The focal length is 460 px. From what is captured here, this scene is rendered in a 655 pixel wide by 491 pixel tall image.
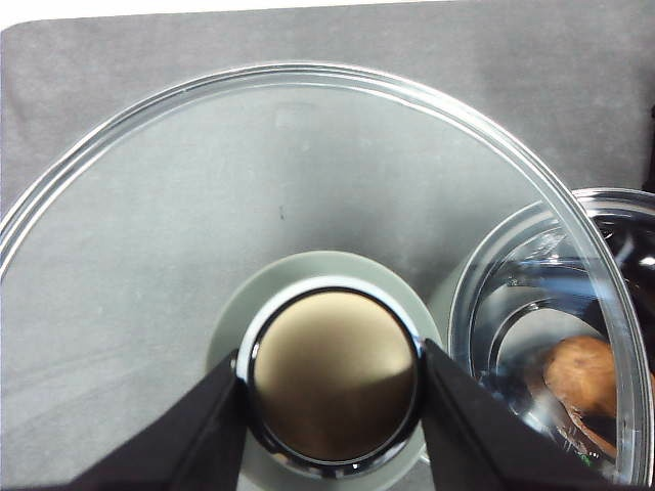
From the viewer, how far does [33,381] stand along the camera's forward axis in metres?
0.408

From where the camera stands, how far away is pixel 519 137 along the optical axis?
510mm

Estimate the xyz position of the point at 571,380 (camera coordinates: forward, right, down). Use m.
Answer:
(0.333, 0.165, 0.097)

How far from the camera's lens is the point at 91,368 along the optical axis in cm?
41.3

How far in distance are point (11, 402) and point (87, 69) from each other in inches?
14.97

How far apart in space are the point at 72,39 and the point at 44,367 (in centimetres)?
40.5

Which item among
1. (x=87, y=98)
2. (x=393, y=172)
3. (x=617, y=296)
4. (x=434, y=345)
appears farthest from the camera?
(x=87, y=98)

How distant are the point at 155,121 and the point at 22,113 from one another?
47.9 cm

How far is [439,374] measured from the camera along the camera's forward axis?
0.347 ft

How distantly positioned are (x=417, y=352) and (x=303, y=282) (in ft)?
0.107

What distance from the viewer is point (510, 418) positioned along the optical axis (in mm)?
87

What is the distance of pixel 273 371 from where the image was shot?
0.346ft

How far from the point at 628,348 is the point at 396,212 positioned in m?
0.317

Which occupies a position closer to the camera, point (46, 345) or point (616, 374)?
point (616, 374)

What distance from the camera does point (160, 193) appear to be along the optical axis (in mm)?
486

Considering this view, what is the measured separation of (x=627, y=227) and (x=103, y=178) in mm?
490

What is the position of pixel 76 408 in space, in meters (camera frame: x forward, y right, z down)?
(0.400, -0.226, 0.140)

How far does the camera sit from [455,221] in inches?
18.77

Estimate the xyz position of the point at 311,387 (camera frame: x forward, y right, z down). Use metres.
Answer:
(0.105, -0.007, 0.032)

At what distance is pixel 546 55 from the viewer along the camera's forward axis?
560 millimetres

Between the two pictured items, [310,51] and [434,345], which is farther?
[310,51]

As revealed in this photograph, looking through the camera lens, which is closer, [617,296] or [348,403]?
[348,403]

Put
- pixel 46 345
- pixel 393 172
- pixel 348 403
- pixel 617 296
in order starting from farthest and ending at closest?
pixel 393 172 > pixel 46 345 > pixel 617 296 > pixel 348 403
